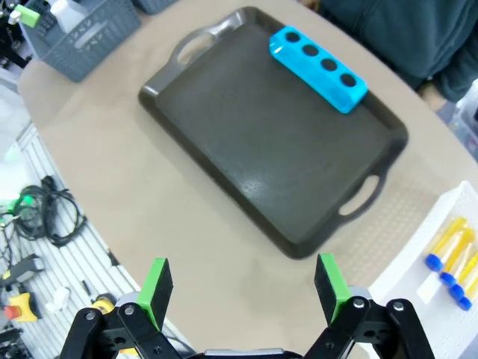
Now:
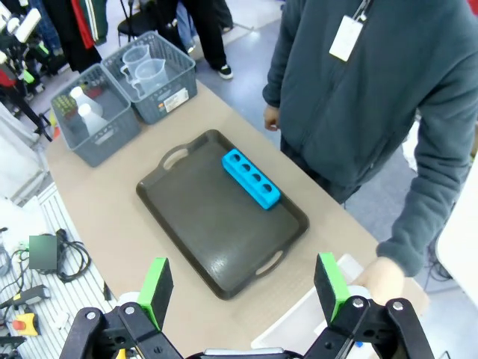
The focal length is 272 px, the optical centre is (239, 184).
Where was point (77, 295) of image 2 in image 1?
[76, 263]
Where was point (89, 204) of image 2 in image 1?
[75, 134]
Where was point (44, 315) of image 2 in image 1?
[42, 293]
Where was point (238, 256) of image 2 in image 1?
[310, 188]
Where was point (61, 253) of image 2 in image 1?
[50, 207]
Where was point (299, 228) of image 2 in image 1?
[391, 143]
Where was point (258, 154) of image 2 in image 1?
[319, 38]
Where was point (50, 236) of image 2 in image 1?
[35, 189]
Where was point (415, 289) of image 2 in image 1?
out of view
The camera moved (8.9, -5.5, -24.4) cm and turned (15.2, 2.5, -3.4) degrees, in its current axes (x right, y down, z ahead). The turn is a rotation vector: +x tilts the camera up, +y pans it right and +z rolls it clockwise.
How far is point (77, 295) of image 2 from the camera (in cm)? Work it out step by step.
Match in image 1: (76, 263)
Lens distortion: too large to triangulate
Depth by eye ≈ 73.1 cm
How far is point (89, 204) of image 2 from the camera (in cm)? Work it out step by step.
Match in image 1: (75, 134)
Lens distortion: too large to triangulate
Depth by eye ≈ 71.7 cm
